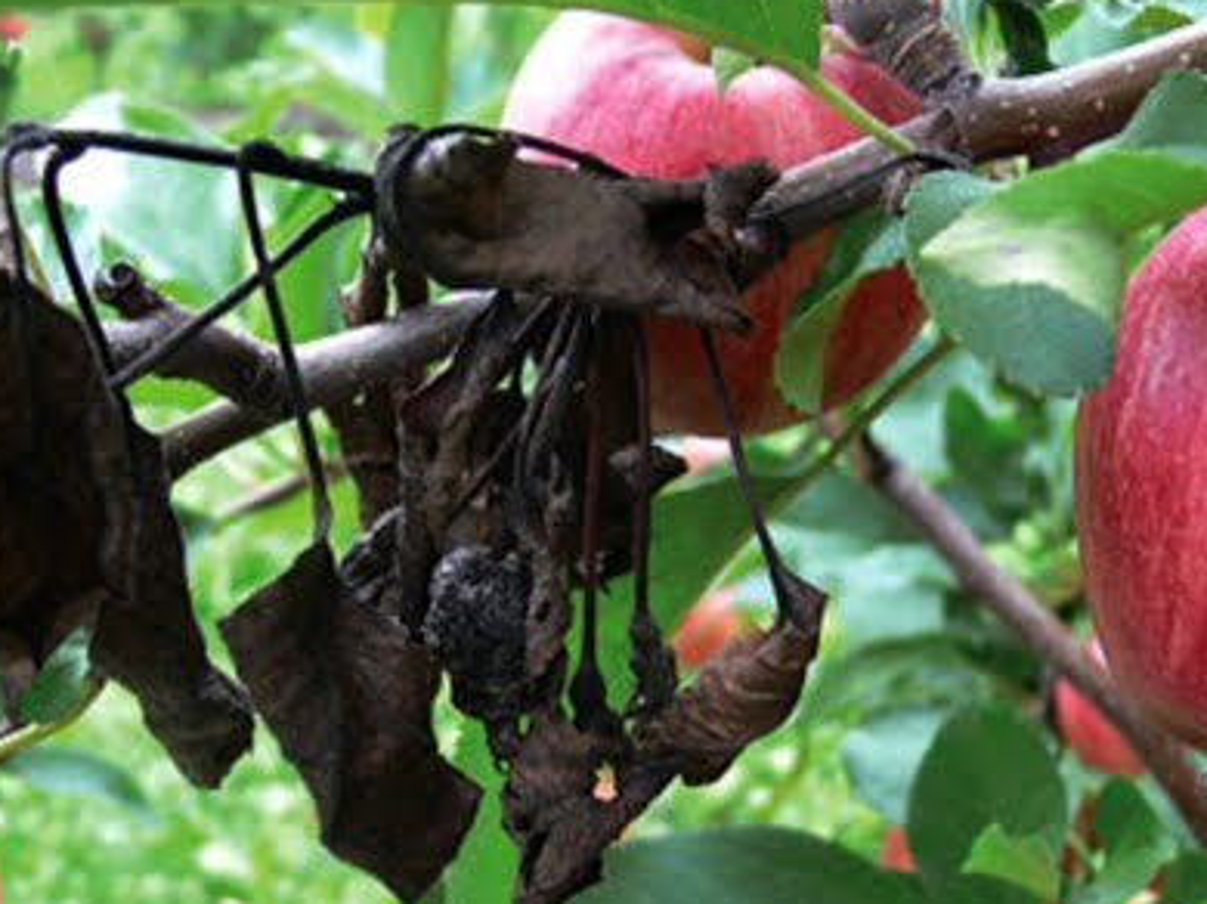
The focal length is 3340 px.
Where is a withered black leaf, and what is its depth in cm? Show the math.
Position in the image: (35, 481)
Edge pixels: (13, 704), (29, 292)
Apparent size = √((29 − 13)² + (704 − 292)²) = 412 px
Real size ≈ 5.6 cm
Depth = focal length × real size ÷ apparent size = 3340 × 5.6 ÷ 412 = 45.4 cm
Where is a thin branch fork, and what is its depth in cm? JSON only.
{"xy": [784, 205], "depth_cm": 52.9}
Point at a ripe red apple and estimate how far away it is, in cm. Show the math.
Position in the image: (1174, 484)
Edge pixels: (1174, 732), (1186, 218)
Apparent size = √((1186 − 1174)² + (732 − 218)²) = 514 px
Real size ≈ 8.1 cm
Depth = focal length × real size ÷ apparent size = 3340 × 8.1 ÷ 514 = 52.6 cm
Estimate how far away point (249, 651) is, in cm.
48.0
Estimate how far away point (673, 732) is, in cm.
49.3
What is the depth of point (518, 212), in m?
0.48
